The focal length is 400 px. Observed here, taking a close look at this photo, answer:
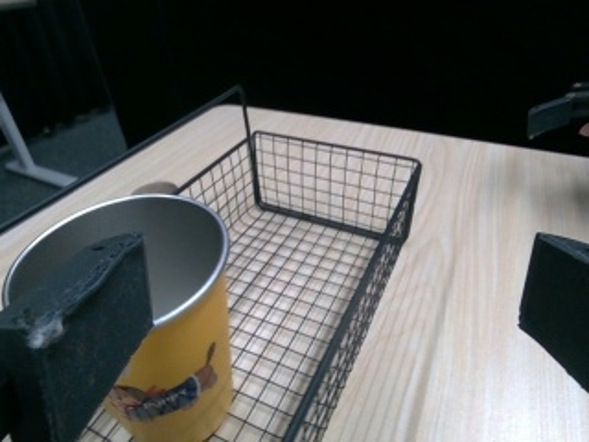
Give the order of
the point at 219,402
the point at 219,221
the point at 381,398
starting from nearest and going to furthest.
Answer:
the point at 219,221
the point at 219,402
the point at 381,398

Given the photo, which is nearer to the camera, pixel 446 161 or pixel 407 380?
pixel 407 380

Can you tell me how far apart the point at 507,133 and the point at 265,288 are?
2.057 feet

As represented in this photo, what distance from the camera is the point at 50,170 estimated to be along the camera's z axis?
5.939ft

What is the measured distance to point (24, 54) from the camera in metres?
2.090

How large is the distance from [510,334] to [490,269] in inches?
2.47

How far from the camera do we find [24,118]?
2175 millimetres

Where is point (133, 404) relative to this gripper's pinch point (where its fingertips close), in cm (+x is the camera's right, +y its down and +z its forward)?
(-7.7, 6.8, 5.1)

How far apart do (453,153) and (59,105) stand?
8.159 ft

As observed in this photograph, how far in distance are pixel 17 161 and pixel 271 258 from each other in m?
1.977

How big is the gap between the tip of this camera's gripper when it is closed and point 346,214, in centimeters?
26.7

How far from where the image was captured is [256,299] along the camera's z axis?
0.961 feet

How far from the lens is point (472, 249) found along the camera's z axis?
330mm

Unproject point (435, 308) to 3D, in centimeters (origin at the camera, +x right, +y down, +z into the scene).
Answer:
(10.0, 6.2, 28.2)

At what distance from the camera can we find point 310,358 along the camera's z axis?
25.1 cm

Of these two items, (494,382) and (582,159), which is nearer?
(494,382)

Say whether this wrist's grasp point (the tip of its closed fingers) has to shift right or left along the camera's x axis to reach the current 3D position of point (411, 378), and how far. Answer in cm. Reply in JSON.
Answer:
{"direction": "right", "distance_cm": 5.9}

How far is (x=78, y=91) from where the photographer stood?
238.7cm

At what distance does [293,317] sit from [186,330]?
5.51 inches

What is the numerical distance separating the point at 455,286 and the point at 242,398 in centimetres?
17.4

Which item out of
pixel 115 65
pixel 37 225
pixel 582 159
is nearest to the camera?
pixel 37 225

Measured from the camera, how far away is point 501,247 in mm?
331

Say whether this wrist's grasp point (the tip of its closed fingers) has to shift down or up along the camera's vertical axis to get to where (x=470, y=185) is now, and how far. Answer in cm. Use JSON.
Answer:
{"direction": "up", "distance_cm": 4.5}

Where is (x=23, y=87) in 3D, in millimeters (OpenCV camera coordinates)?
(-1442, -709, 2127)

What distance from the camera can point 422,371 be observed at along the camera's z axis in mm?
243

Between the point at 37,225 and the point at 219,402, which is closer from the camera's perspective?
the point at 219,402

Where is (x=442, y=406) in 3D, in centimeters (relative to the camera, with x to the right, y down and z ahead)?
(8.4, 10.5, 22.5)
